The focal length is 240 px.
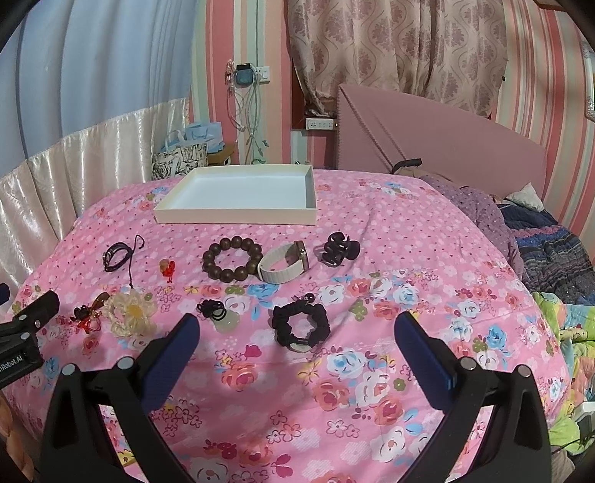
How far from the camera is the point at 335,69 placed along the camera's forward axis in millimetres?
963

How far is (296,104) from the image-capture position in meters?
1.089

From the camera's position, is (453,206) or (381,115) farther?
(381,115)

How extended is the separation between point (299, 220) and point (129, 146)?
0.667 metres

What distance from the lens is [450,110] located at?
40.16 inches

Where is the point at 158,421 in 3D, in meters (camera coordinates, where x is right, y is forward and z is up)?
(-0.136, 0.150, -0.177)

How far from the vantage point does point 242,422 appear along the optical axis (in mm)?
166

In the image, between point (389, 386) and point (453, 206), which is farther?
point (453, 206)

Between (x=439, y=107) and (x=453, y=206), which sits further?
(x=439, y=107)

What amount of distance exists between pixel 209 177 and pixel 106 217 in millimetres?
309

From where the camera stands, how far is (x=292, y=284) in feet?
1.035

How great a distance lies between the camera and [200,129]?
3.455 feet

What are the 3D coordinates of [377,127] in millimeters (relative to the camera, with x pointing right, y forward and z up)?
(409, 1060, 584)

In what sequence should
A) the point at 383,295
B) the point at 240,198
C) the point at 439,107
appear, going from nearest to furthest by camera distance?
the point at 383,295
the point at 240,198
the point at 439,107

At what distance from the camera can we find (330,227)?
0.433m

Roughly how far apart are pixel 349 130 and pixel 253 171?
0.689 m

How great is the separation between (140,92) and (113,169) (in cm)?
27.9

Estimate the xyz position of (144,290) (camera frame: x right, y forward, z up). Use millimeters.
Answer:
(-226, 292, -72)

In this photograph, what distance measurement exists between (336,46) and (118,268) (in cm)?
125.2

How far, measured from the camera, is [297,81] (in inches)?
39.74

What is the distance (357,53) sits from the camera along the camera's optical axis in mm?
904

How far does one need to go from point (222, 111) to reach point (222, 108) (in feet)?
0.065

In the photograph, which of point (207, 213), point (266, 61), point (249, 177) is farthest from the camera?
point (266, 61)
